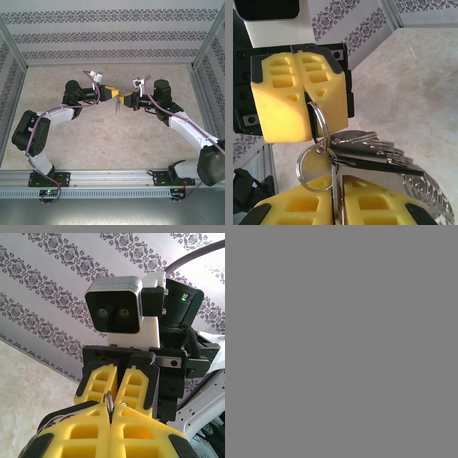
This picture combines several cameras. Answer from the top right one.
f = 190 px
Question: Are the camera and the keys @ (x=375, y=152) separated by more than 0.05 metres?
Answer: Yes

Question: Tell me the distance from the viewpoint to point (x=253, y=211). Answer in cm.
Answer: 5.9 centimetres

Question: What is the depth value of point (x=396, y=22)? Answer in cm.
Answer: 77.9 centimetres

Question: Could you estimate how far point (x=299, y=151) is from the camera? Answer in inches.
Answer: 23.3 inches

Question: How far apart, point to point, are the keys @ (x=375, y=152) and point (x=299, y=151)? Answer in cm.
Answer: 52.7 centimetres

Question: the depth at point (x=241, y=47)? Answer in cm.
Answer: 18.8 centimetres

